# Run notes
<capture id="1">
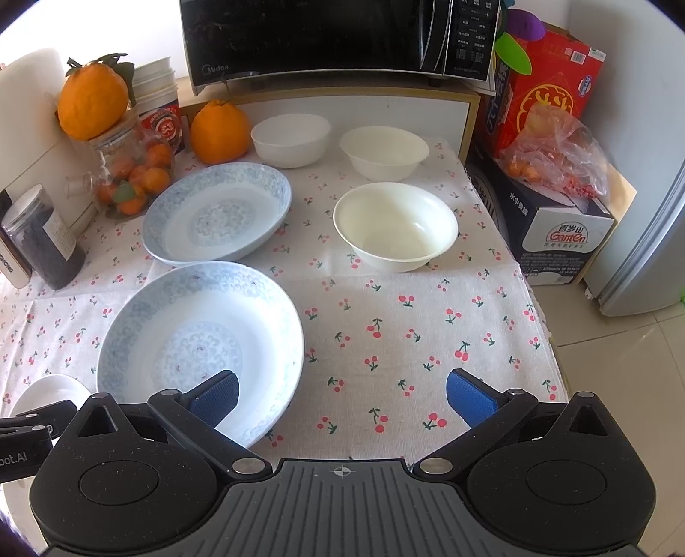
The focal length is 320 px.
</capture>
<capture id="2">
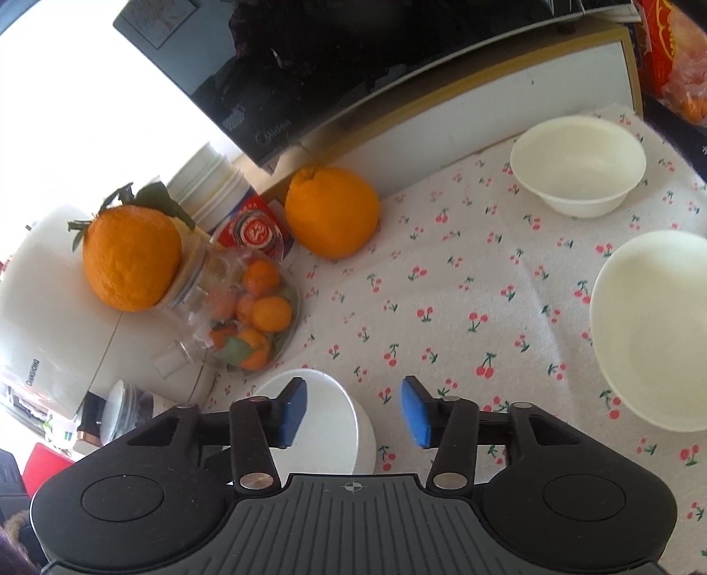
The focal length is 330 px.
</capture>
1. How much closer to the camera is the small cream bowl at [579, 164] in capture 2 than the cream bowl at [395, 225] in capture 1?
10.5 cm
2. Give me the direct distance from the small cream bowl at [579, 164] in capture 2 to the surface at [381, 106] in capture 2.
around 22.0 cm
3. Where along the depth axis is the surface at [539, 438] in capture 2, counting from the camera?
around 7.3 cm
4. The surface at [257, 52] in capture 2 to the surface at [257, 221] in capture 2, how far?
around 18.7 cm
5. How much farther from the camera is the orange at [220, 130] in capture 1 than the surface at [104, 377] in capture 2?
10.9 cm
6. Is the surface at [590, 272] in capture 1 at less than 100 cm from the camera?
yep
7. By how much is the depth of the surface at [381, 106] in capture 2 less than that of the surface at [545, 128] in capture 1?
18.0 cm
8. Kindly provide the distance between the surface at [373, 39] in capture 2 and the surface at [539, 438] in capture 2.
around 29.7 cm
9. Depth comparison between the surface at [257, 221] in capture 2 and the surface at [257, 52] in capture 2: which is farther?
the surface at [257, 221] in capture 2
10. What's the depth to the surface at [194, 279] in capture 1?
around 27.1 cm
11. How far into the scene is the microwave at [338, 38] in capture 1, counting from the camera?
around 33.5 cm
